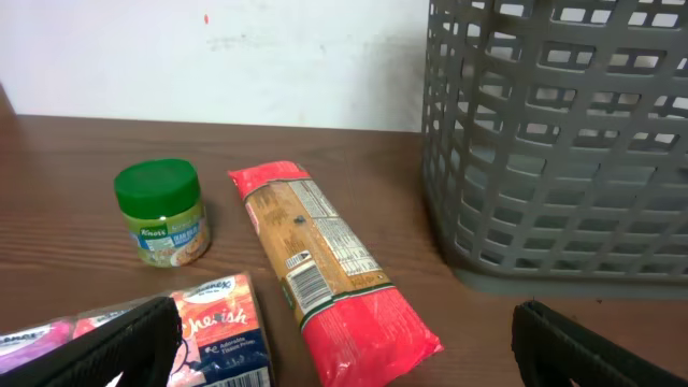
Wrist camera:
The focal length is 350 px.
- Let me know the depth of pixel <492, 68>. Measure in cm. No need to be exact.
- It's 22 centimeters away.
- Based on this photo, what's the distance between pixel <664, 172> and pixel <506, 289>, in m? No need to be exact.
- About 0.15 meters apart.
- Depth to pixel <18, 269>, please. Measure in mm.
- The depth is 314 millimeters.
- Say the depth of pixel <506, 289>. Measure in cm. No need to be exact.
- Its depth is about 32 centimeters.
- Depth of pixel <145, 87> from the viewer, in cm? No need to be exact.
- Approximately 58 centimeters.
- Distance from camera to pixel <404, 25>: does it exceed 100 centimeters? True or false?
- false
